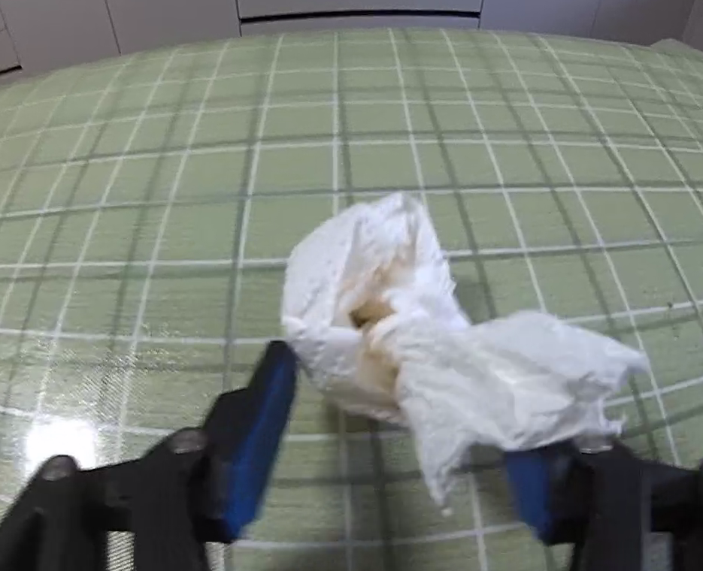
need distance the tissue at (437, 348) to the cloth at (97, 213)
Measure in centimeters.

18.6 cm

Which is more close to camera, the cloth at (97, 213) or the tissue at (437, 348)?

the tissue

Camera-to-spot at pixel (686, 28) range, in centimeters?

118.4 cm

